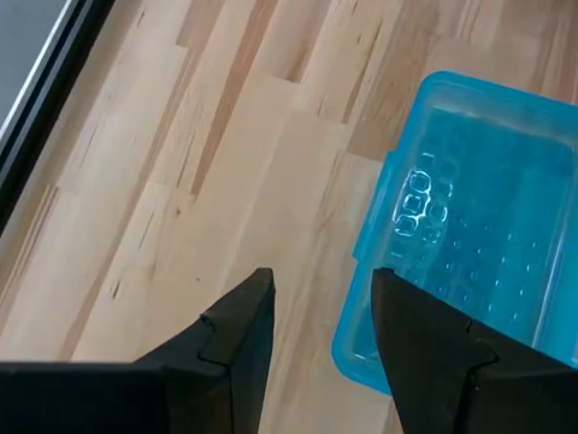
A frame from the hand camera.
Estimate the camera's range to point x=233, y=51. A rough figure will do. Depth: 32 cm.
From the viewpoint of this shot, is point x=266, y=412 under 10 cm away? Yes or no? No
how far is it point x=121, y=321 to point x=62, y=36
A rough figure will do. That's roughly 24 cm.
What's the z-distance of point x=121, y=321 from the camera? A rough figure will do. Depth: 28 cm.
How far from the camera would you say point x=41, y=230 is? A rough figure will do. It's roughly 30 cm from the lens.
